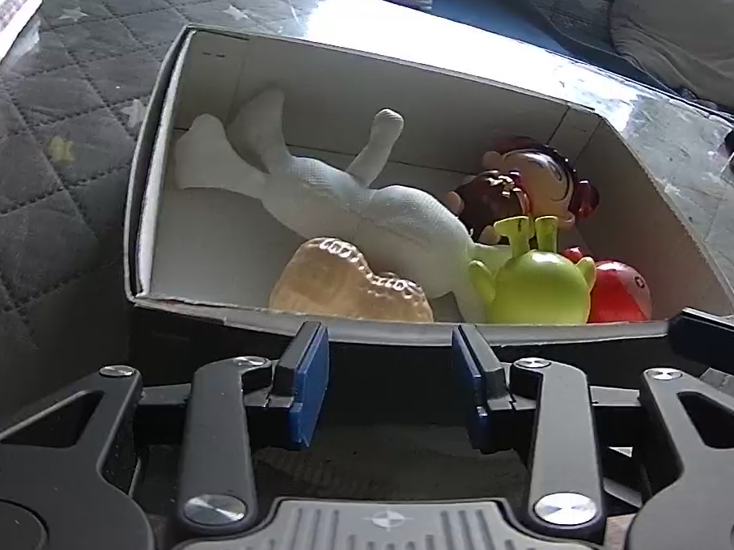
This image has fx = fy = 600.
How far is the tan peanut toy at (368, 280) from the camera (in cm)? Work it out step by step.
Actual size ≈ 5.6 cm
Edges: (281, 273), (418, 285)
Apparent size = √((418 - 281)² + (285 - 273)²) = 138 px
Depth = focal length · actual size / apparent size = 600 · 5.6 / 138 = 24.3 cm
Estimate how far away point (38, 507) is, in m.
0.05
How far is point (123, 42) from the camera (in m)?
0.39
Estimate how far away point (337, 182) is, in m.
0.28
